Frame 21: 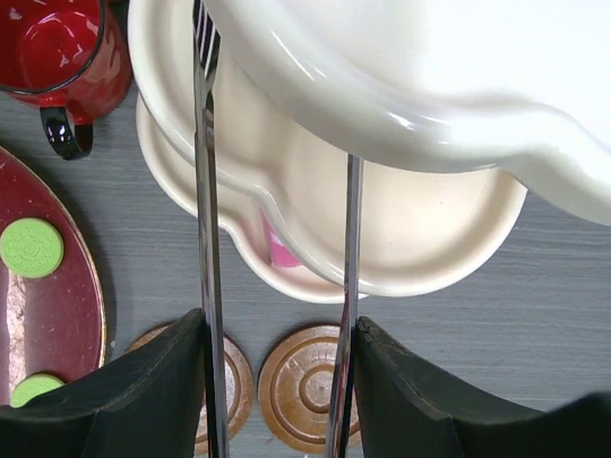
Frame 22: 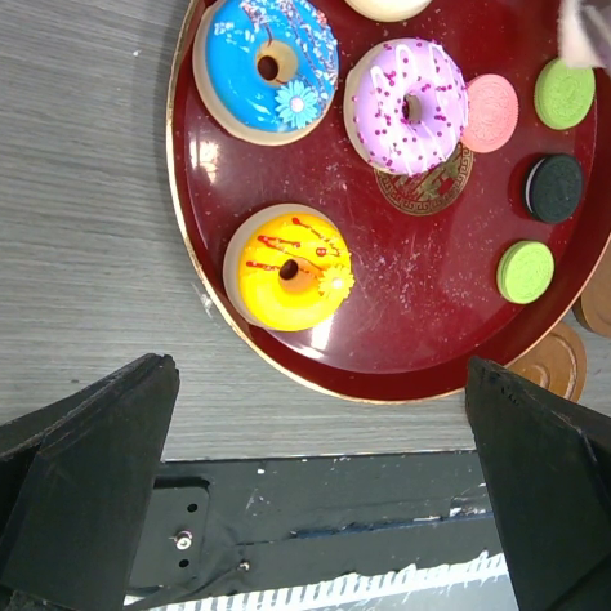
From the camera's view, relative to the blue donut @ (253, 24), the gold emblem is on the right.
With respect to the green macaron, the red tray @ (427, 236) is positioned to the left in the frame.
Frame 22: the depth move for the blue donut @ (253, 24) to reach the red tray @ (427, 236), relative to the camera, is farther
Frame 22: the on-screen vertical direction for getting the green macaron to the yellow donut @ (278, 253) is down
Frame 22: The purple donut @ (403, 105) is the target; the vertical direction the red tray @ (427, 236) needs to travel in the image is up.
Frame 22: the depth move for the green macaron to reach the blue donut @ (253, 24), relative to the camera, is closer
